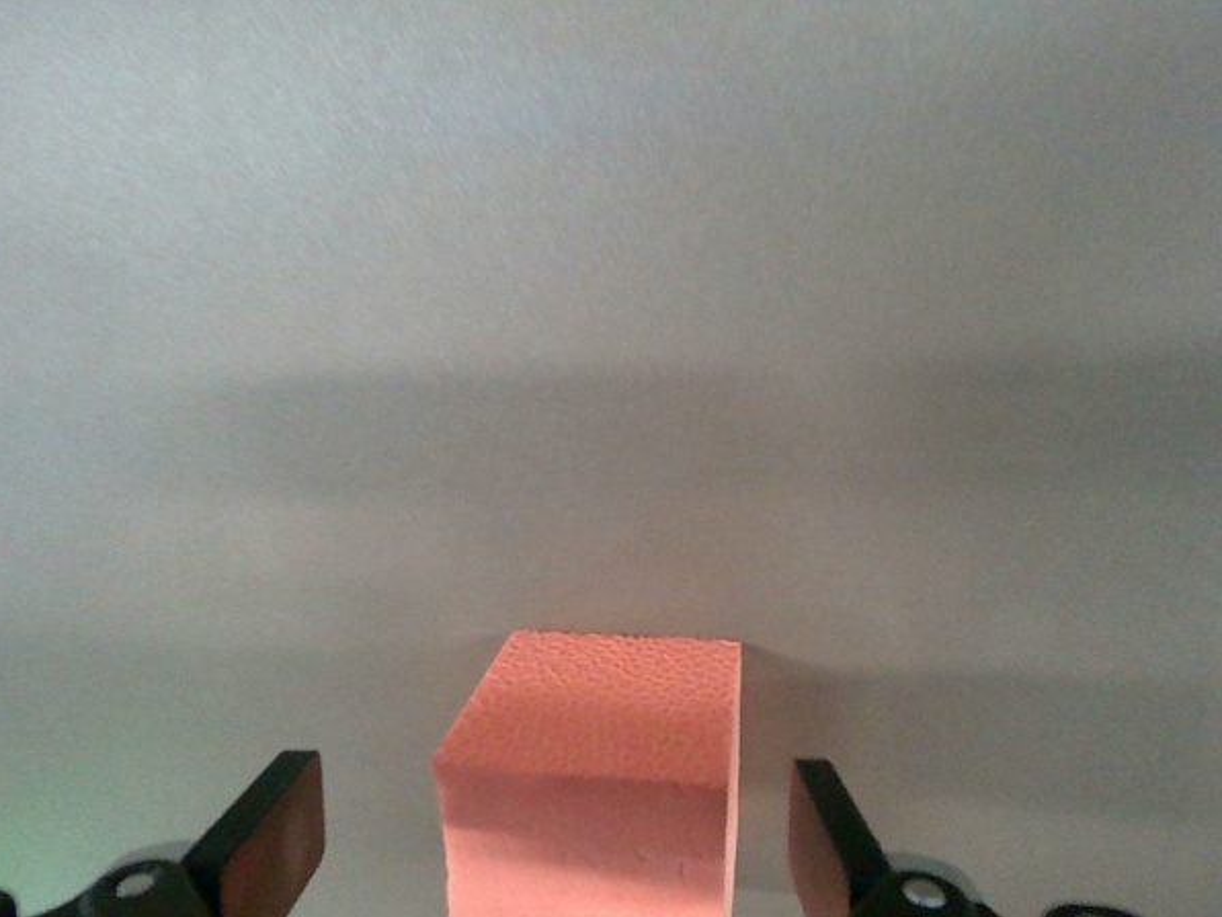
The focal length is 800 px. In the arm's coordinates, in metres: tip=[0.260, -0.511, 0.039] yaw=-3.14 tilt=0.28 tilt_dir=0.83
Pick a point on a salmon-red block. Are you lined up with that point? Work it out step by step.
Salmon-red block: at (591, 809)
Where the gripper would land: (557, 799)
Offset right in the picture: about 0.010 m
Offset up in the picture: about 0.006 m
Picture right, in the arm's axes = (cos(yaw), sin(yaw)) = (cos(-3.14), sin(-3.14)) = (-1.000, -0.002)
Picture up, in the arm's axes = (-sin(yaw), cos(yaw)) = (0.002, -1.000)
Move = offset right * picture right + offset up * picture up = 0.010 * (-1.000, -0.002) + 0.006 * (0.002, -1.000) = (-0.010, -0.006) m
New position = tip + move = (0.260, -0.511) + (-0.010, -0.006) = (0.250, -0.517) m
Distance to move = sqrt((-0.010)^2 + (-0.006)^2) = 0.012 m
Lined up (within 0.02 m)? 0.012 < 0.02, so yes
